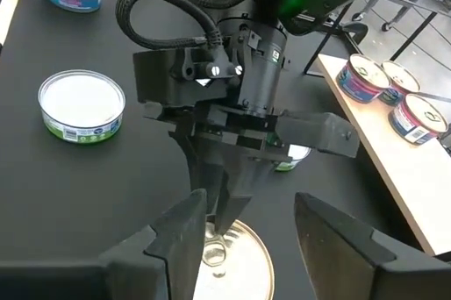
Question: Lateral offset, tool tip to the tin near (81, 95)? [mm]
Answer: 172 left

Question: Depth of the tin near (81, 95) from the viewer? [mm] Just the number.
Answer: 310

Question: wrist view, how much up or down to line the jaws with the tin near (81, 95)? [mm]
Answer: 5 up

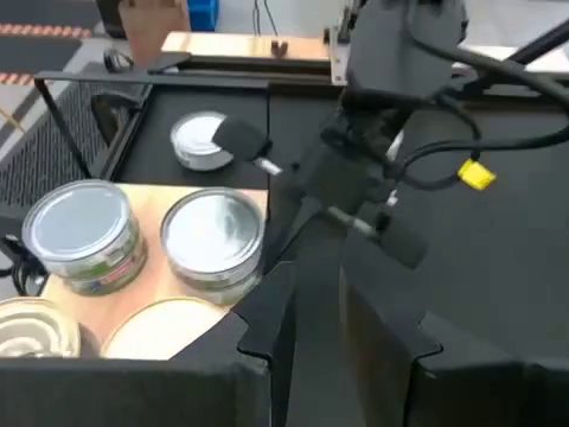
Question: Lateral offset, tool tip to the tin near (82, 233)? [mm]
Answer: 174 left

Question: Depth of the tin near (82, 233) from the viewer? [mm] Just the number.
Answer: 310

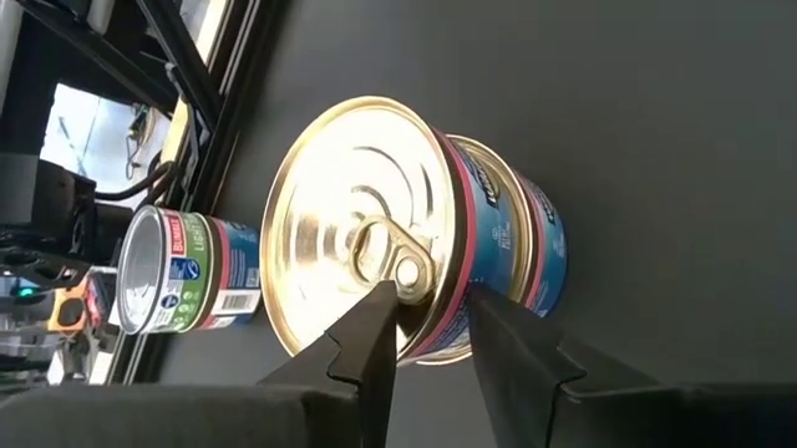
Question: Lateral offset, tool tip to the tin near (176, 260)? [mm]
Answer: 150 left

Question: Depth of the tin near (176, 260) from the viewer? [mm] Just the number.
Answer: 249

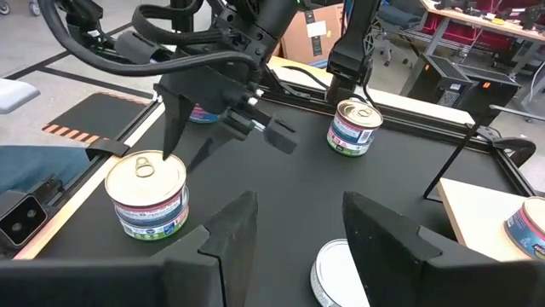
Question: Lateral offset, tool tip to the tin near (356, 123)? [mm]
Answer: 128 right

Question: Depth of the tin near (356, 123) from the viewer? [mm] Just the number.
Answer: 477

